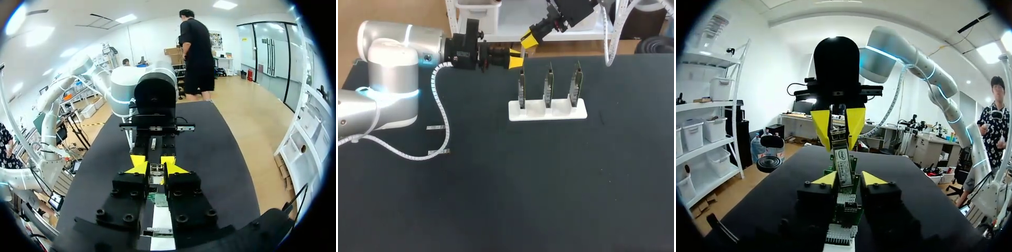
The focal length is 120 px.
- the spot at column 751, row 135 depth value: 66.7 inches
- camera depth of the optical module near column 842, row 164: 4.1 inches
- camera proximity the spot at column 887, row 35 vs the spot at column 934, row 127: the spot at column 887, row 35
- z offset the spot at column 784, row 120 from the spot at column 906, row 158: 85.5 inches
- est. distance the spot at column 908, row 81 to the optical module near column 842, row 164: 136.0 inches
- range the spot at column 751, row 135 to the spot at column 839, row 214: 92.3 inches
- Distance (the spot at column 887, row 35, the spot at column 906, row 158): 27.0 inches
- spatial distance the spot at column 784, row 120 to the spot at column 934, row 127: 155.2 inches
